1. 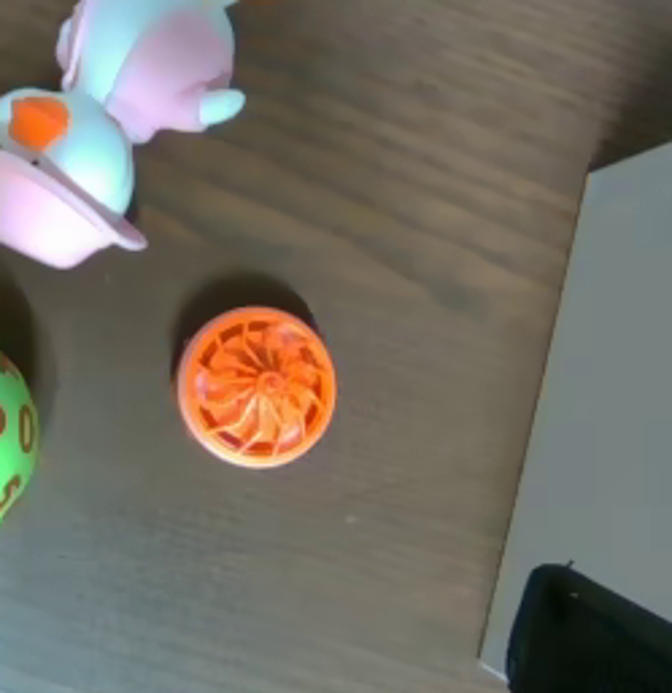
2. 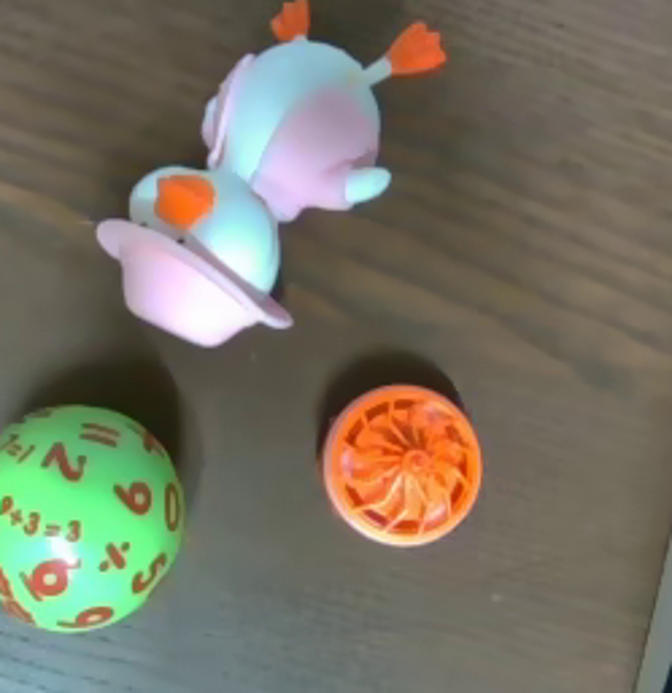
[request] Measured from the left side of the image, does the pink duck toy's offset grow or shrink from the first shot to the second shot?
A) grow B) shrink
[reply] A
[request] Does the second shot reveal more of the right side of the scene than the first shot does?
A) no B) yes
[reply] A
